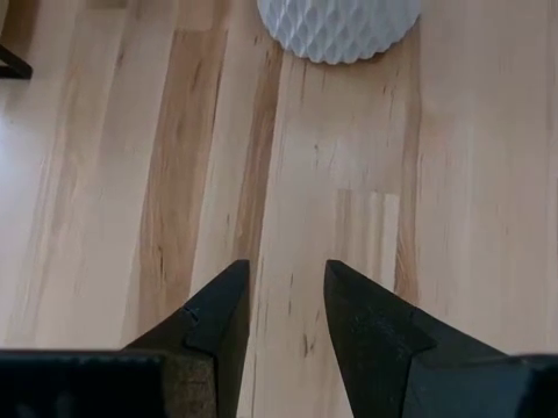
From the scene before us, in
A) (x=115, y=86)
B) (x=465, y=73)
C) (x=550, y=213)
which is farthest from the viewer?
(x=115, y=86)

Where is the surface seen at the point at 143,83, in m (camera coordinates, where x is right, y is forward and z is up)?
(-0.105, 0.285, 0.097)

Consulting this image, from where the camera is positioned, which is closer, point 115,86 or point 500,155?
point 500,155

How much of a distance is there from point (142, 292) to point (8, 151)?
161mm

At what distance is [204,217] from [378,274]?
12.2 cm

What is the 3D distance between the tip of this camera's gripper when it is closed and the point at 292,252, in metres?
0.14

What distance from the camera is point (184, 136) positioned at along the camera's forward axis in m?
0.27

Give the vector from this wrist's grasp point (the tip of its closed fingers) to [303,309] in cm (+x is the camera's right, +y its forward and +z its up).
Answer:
(1.2, 13.4, -4.5)

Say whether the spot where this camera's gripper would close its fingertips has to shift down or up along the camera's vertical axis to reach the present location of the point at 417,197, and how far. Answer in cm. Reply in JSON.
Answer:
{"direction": "up", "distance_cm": 2.7}

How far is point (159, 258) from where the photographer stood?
10.16 inches

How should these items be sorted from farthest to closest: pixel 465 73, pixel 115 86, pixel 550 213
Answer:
pixel 115 86 > pixel 465 73 > pixel 550 213

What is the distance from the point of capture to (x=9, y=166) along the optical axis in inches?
11.12

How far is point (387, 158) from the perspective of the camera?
10.10 inches

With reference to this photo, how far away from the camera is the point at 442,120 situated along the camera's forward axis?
0.26 m

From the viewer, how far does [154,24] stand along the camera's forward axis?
11.54 inches

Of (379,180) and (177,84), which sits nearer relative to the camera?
(379,180)

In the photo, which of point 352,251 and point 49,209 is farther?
point 49,209

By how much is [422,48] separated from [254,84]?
121 mm

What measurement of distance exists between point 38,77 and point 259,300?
0.25m

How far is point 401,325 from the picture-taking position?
69 millimetres

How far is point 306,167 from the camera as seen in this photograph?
0.26m

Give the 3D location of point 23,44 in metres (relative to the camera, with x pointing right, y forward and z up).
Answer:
(-0.214, 0.302, 0.138)

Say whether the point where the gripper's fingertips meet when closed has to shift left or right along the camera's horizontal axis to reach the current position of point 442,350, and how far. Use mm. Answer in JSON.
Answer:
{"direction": "right", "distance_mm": 22}

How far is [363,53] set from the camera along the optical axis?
0.26 metres

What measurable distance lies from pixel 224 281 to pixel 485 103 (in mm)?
242

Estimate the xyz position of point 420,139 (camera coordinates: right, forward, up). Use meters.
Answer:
(0.094, 0.257, 0.046)

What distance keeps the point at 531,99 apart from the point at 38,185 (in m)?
0.35
